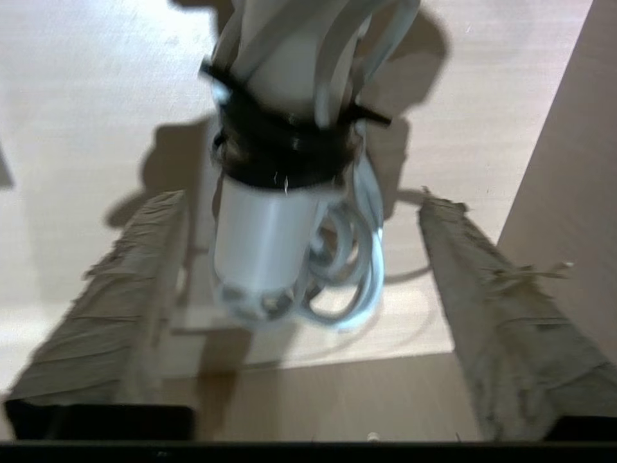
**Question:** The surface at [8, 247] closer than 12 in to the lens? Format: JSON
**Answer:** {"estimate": true}

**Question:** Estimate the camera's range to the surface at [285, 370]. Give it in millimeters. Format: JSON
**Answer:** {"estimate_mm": 284}

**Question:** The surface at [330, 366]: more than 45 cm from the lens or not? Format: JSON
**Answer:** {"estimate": false}

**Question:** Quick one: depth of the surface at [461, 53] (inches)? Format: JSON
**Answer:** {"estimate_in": 7.7}

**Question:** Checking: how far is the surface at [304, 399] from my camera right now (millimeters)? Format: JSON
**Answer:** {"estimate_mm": 269}

